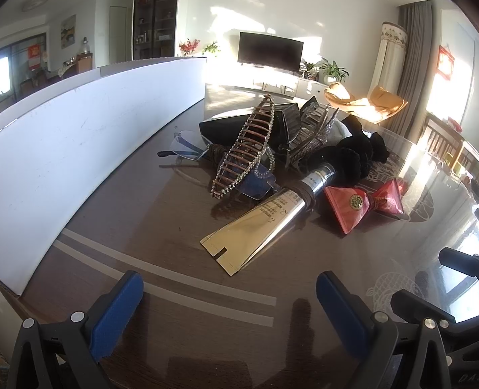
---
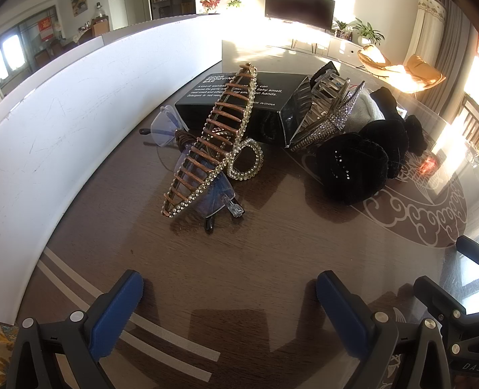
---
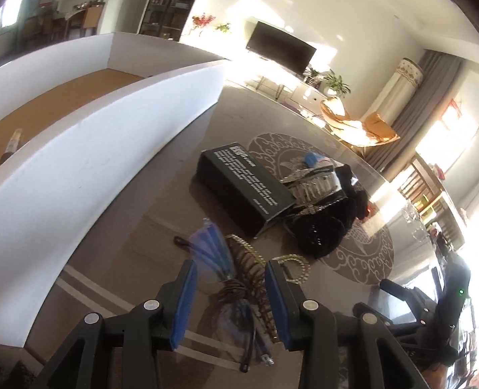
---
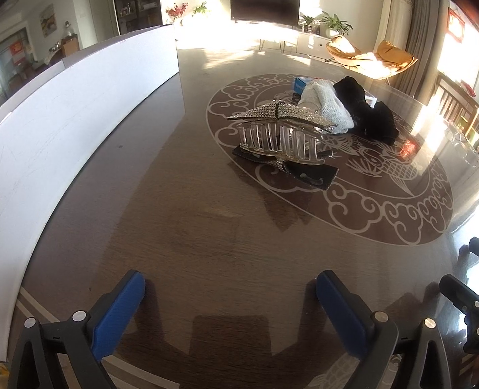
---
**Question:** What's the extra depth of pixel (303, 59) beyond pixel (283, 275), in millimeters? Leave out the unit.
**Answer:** 312

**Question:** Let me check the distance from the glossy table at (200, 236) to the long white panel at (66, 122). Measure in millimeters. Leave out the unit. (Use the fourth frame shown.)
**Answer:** 159

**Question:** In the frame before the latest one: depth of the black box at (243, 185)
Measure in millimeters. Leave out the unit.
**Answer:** 191

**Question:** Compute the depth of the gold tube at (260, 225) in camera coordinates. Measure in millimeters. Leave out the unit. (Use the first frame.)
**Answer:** 114

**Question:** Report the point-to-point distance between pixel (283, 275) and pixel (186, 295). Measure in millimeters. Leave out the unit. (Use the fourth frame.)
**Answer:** 60

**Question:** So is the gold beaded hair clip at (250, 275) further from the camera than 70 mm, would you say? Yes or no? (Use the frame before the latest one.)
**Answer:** yes

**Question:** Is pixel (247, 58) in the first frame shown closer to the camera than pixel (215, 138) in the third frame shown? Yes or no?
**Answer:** no

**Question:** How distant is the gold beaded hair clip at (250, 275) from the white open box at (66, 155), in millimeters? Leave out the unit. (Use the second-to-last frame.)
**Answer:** 144

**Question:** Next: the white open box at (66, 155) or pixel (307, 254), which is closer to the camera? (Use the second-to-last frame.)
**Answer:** white open box at (66, 155)

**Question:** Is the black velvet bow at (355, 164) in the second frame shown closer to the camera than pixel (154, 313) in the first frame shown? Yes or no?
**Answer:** no

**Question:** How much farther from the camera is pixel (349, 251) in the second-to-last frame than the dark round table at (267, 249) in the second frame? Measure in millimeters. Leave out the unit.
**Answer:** 133

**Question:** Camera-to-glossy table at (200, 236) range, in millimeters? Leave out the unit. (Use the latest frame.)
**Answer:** 130

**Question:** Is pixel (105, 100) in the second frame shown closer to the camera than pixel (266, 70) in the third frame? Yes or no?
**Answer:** yes

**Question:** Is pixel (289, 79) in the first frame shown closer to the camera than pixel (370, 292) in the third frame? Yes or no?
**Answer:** no

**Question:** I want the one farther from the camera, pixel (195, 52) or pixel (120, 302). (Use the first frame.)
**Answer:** pixel (195, 52)

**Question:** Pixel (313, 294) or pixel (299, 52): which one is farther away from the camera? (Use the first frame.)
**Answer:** pixel (299, 52)

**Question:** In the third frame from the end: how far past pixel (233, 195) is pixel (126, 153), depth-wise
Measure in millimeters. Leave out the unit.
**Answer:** 40

